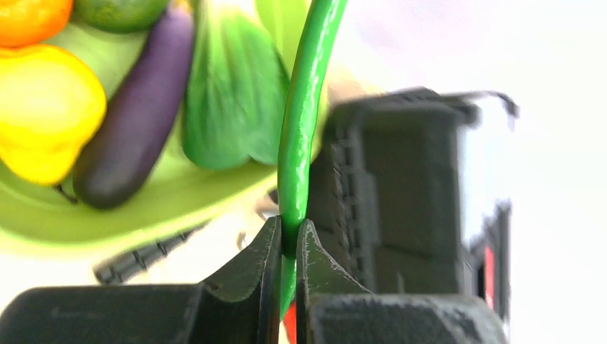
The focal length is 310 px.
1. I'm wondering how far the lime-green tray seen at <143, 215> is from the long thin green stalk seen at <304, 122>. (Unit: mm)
171
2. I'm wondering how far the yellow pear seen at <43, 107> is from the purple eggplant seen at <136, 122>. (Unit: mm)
59
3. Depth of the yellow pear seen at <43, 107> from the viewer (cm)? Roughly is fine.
18
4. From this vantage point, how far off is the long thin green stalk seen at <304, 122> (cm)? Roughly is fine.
12
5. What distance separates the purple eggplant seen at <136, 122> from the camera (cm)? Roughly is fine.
23
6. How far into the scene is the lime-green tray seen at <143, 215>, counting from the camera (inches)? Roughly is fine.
9
